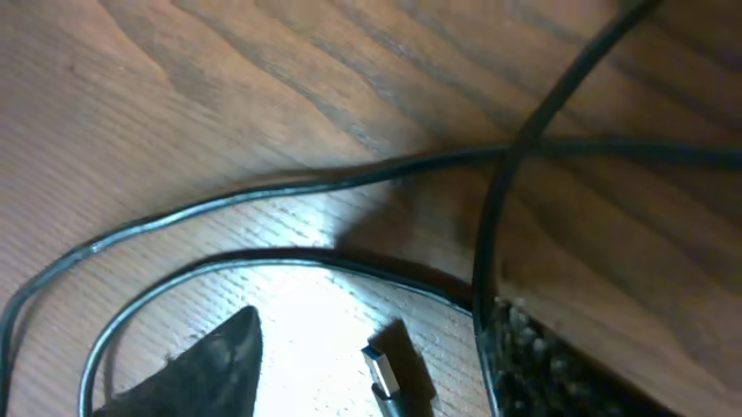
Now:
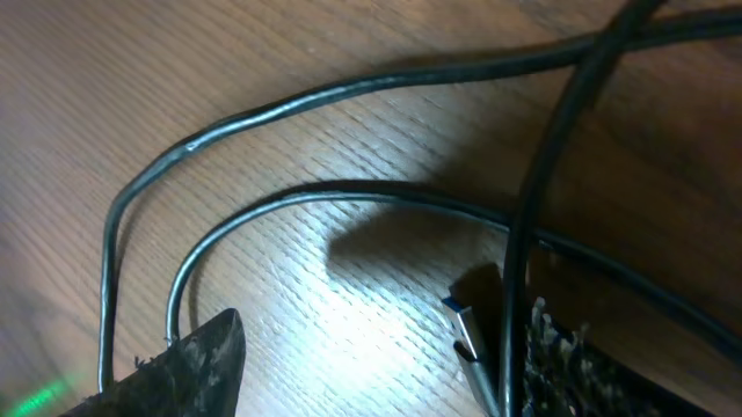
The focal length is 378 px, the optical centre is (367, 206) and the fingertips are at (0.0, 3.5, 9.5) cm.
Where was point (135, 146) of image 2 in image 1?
[38, 239]
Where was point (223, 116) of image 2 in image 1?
[126, 212]
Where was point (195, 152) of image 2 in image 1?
[99, 252]
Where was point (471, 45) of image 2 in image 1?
[321, 158]
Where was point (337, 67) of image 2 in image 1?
[223, 172]
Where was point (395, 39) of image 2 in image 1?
[265, 152]
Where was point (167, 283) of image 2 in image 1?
[71, 367]
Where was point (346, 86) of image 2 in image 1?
[225, 198]
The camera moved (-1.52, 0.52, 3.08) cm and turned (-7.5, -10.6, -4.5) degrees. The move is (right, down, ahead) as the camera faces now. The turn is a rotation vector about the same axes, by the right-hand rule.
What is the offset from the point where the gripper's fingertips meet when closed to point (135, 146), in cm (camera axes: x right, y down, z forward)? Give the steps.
Same point in image 1: (38, 239)
Lens distortion: small
Corrected for the turn = (38, 239) rotated by (7.5, 10.6, 4.5) degrees = (145, 168)
Parallax in y = 168 - 146 = 22 px
Pixels from centre = 168 - 206 = -38 px
Depth = (focal length * move down - pixels from centre * move ahead) / parallax = (378 * 0.52 - (-38) * 3.08) / 22 = (196.56 - (-117.04)) / 22 = 313.6 / 22 = 14.3 cm
Right of the camera = (x - centre x) * depth / focal length = (135 - 367) * 14.3 / 378 = -8.8 cm
Down from the camera = (y - centre y) * depth / focal length = (146 - 206) * 14.3 / 378 = -2.3 cm
Offset = (right, down, depth) - fingertips = (-8.8, -2.3, 14.3) - (0.0, 3.5, 9.5) = (-8.8, -5.8, 4.8) cm
Between the fingers? no
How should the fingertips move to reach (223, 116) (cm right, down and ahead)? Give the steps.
Same point in image 1: (126, 212)
Lens distortion: small
Corrected for the turn = (126, 212) rotated by (7.5, 10.6, 4.5) degrees = (215, 149)
Parallax in y = 149 - 116 = 33 px
Pixels from centre = 149 - 206 = -57 px
Depth = (focal length * move down - pixels from centre * move ahead) / parallax = (378 * 0.52 - (-57) * 3.08) / 33 = (196.56 - (-175.56)) / 33 = 372.12 / 33 = 11.3 cm
Right of the camera = (x - centre x) * depth / focal length = (223 - 367) * 11.3 / 378 = -4.3 cm
Down from the camera = (y - centre y) * depth / focal length = (116 - 206) * 11.3 / 378 = -2.7 cm
Offset = (right, down, depth) - fingertips = (-4.3, -2.7, 11.3) - (0.0, 3.5, 9.5) = (-4.3, -6.2, 1.8) cm
Between the fingers? no
